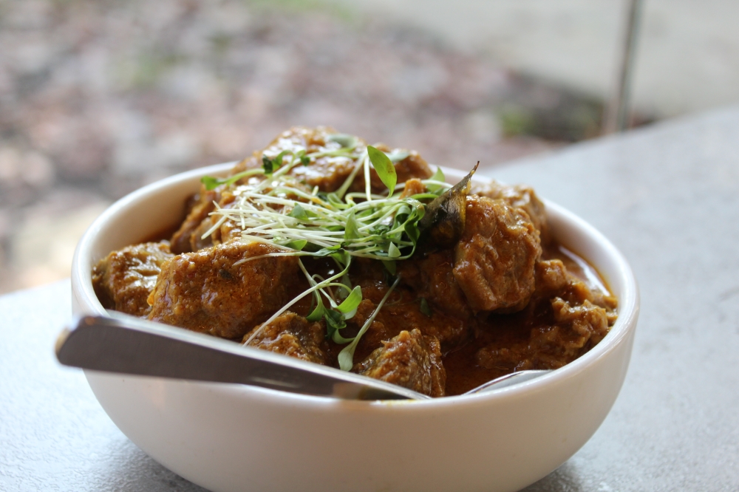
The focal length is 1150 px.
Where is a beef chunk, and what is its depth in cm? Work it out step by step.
Pixel: (222, 289)
Edge pixels: (150, 302), (298, 274)
Size in the image = √((298 - 150)² + (302 - 274)²) = 151 px
True size ≈ 3.9 cm
Distance from the camera = focal length × true size / size in the image = 1150 × 3.9 / 151 = 29.7 cm
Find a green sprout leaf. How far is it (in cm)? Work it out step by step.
Pixel: (352, 346)
Edge pixels: (339, 368), (397, 278)
Size in the image = √((397 - 339)² + (368 - 278)²) = 107 px
True size ≈ 2.7 cm
Distance from the camera = focal length × true size / size in the image = 1150 × 2.7 / 107 = 29.0 cm
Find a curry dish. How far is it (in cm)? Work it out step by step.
Pixel: (366, 267)
Edge pixels: (111, 253), (613, 297)
Size in the image = √((613 - 111)² + (297 - 253)²) = 504 px
True size ≈ 13.7 cm
Distance from the camera = focal length × true size / size in the image = 1150 × 13.7 / 504 = 31.3 cm
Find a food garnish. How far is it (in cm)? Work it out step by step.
Pixel: (335, 224)
Edge pixels: (215, 222), (457, 229)
Size in the image = √((457 - 215)² + (229 - 222)²) = 242 px
True size ≈ 6.7 cm
Distance from the camera = focal length × true size / size in the image = 1150 × 6.7 / 242 = 31.8 cm
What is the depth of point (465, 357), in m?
0.312
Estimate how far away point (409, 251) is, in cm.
31.5
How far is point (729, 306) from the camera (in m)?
0.418
